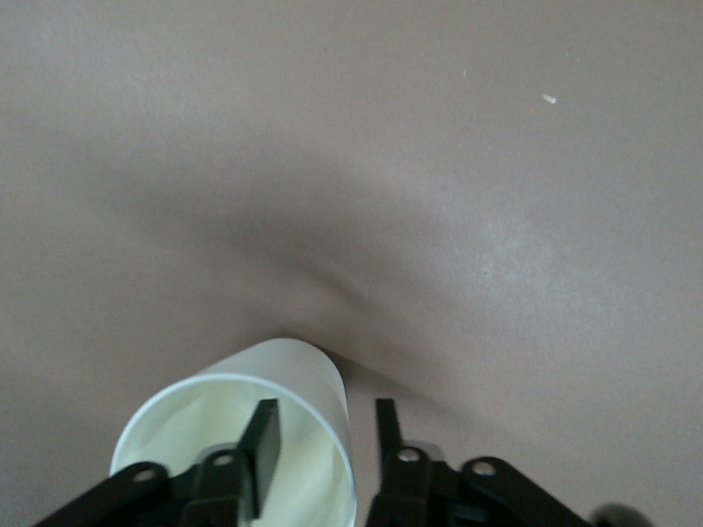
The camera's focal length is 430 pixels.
To center the gripper on the cup, go left or right?

left

how far is the cup in front of gripper along the direction its pointing

about 0.8 cm

